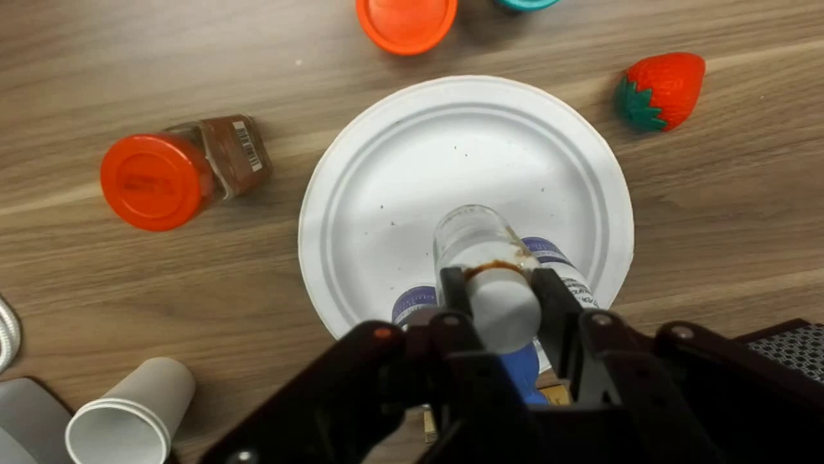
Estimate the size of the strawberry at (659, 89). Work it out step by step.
True size ~ 4.2 cm
Endpoints: (622, 80), (697, 99)
Apparent size = sqrt((697 - 622)**2 + (99 - 80)**2) = 77 px
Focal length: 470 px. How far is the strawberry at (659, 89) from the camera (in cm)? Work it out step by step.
Distance = focal length * true size / apparent size = 470 * 4.2 / 77 = 25.6 cm
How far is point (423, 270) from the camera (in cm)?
33.5
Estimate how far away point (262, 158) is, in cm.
29.9
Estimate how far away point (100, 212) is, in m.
0.320
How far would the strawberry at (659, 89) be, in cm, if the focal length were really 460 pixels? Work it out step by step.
Distance = focal length * true size / apparent size = 460 * 4.2 / 77 = 25.1 cm
